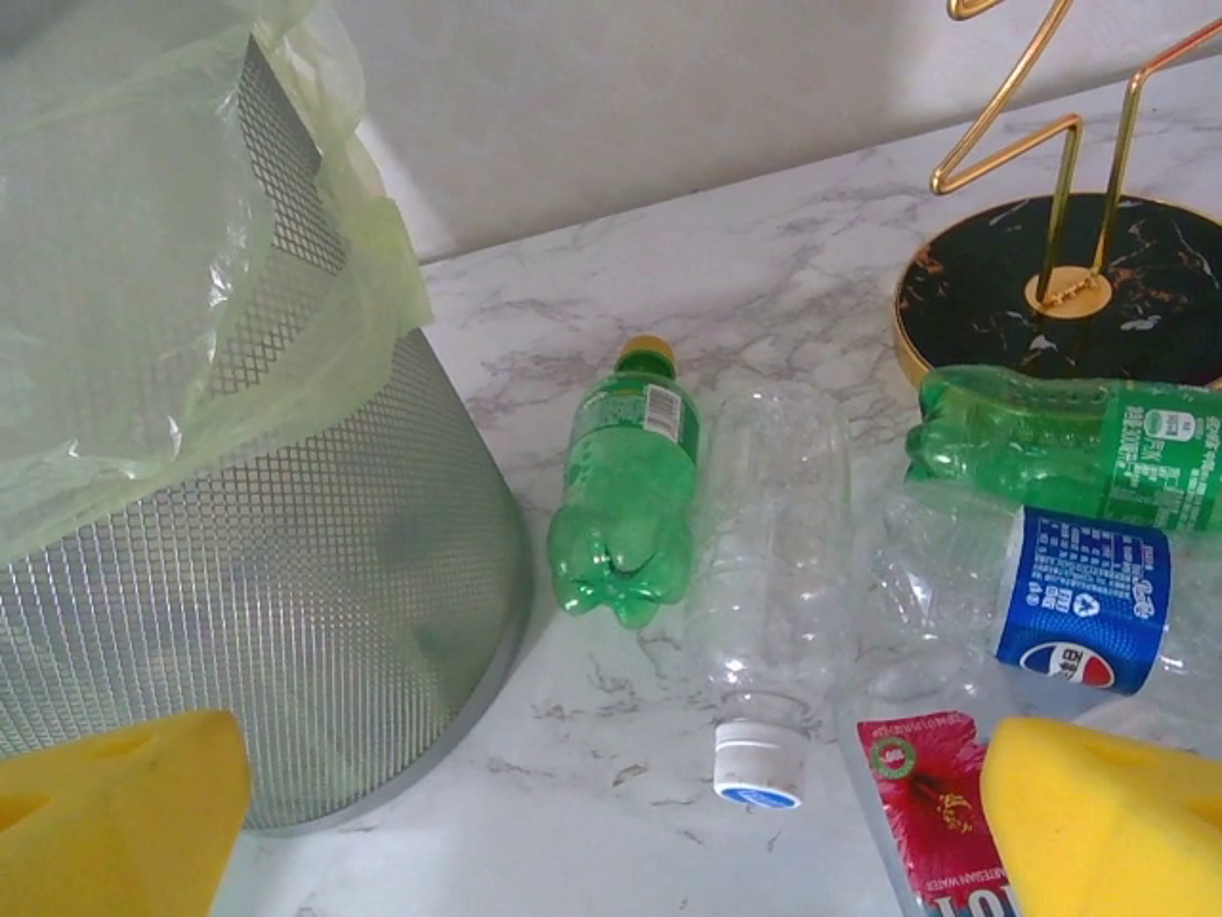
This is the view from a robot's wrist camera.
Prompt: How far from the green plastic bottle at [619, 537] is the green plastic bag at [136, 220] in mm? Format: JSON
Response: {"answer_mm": 201}

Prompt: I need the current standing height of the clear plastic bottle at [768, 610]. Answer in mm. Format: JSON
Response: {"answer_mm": 43}

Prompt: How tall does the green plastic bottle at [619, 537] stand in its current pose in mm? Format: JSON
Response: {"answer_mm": 59}

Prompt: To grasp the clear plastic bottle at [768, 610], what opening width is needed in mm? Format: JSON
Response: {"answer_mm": 65}

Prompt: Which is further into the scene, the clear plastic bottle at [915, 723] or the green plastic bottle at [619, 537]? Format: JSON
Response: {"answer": "green plastic bottle"}

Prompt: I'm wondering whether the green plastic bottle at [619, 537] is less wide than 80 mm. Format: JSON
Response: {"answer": true}

